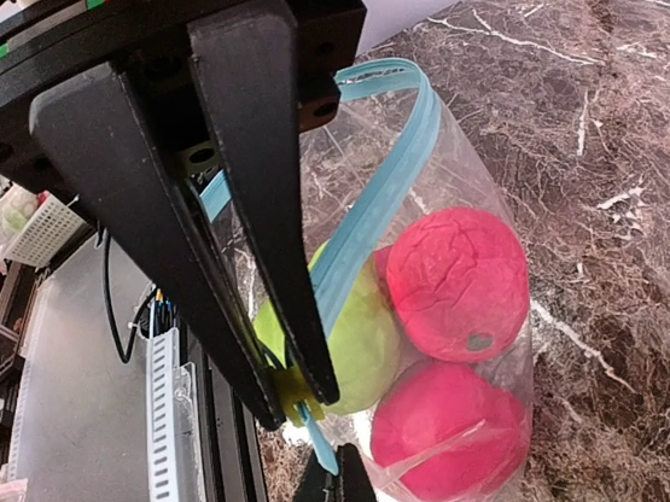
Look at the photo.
Depth-wise, of the marble table at (635, 203) and pixel (517, 184), the nearer is the marble table at (635, 203).
From where the picture was taken, pixel (520, 199) is about 11 in away.
Given pixel (132, 460) and pixel (607, 473), the farther one from the lens is pixel (132, 460).
The picture puts pixel (485, 129) at a depth of 14 in.
